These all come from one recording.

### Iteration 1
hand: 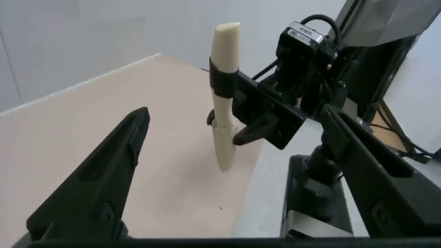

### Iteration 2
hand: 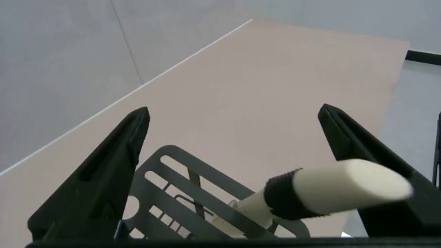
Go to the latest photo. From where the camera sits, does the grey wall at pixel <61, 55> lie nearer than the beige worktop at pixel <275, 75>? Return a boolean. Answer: true
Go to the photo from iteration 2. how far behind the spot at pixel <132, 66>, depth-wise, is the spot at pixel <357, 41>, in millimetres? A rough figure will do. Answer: 151
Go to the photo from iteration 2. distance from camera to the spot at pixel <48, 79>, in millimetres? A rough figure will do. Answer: 467
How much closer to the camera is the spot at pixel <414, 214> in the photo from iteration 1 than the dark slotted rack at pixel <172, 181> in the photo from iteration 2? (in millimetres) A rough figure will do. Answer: 103
